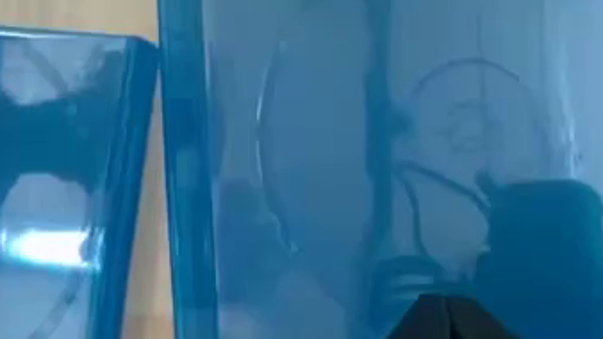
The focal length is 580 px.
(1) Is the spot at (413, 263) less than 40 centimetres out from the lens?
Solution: Yes.
